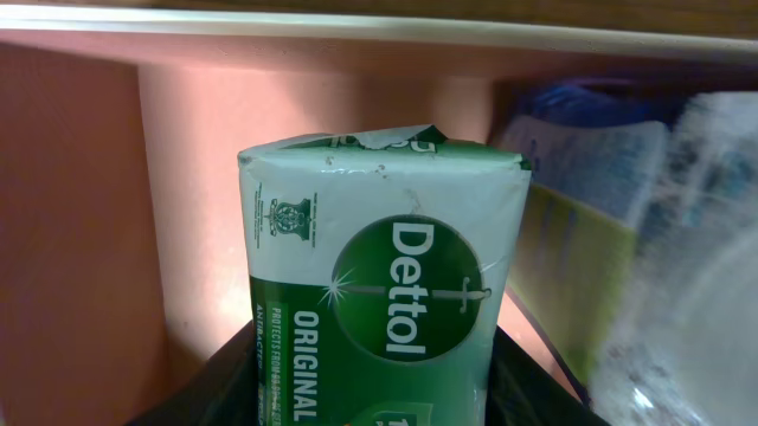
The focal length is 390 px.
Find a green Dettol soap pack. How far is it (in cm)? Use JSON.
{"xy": [383, 208], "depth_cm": 6.3}
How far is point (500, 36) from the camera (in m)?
0.074
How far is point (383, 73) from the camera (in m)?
0.152
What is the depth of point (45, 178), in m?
0.109
